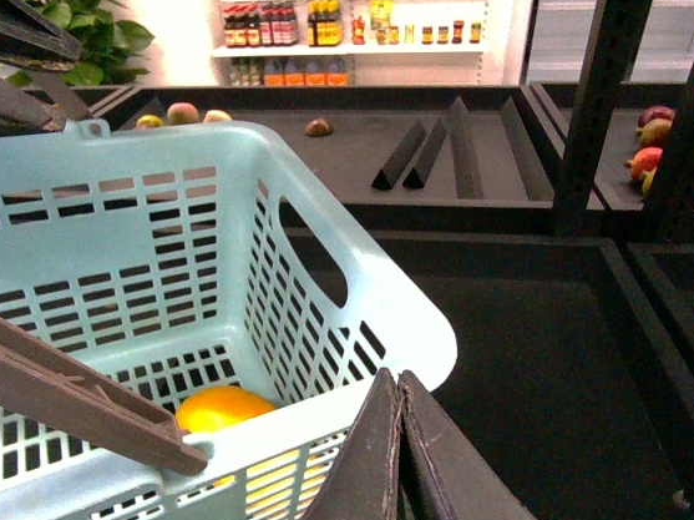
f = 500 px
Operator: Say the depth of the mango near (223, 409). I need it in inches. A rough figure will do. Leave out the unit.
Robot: 13
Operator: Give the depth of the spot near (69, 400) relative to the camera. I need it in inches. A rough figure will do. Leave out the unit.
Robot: 5
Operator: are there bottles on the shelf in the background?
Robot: yes, there are bottles lined up on the shelf at the back.
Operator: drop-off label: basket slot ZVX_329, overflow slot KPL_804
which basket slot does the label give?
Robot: the label gives basket slot ZVX_329.
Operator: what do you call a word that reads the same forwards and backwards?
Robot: a palindrome
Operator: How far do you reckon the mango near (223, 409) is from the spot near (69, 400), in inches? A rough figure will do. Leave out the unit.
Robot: 9
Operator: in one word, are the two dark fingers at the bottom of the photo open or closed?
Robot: closed
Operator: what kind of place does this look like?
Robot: it looks like a shop or grocery display with dark bins and a stocked shelf behind them.
